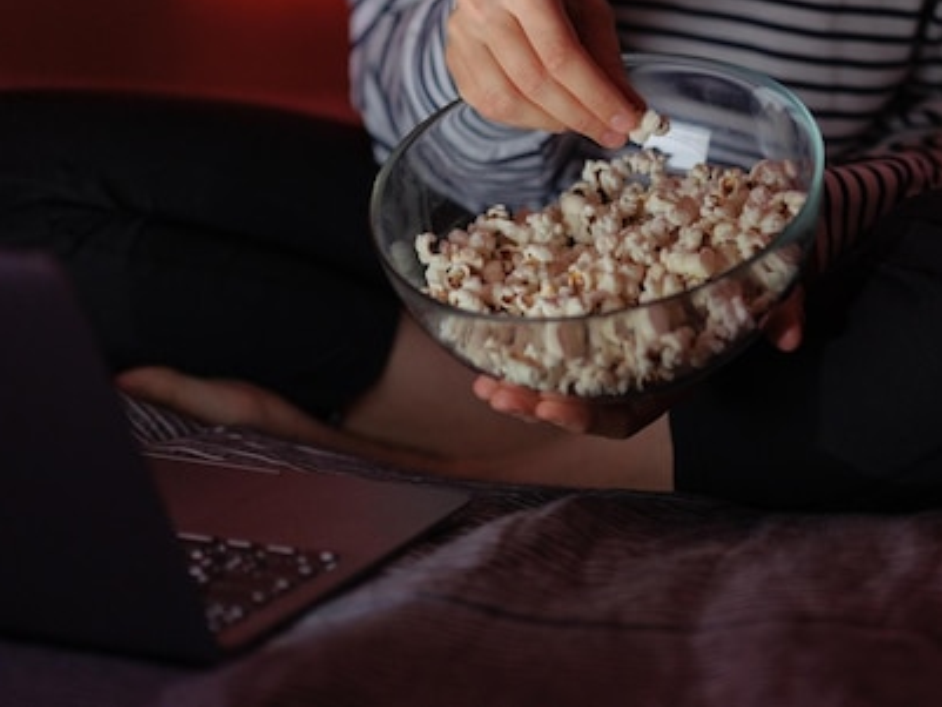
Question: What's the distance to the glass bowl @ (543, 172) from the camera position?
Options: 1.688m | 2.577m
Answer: 1.688m

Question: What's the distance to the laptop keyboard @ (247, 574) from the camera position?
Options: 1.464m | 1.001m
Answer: 1.464m

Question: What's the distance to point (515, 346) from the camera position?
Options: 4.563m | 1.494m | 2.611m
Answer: 1.494m

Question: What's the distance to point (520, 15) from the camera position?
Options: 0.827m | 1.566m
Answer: 1.566m

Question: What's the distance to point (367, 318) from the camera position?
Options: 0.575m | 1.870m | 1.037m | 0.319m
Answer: 1.870m

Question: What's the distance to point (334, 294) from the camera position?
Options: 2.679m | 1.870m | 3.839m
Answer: 1.870m

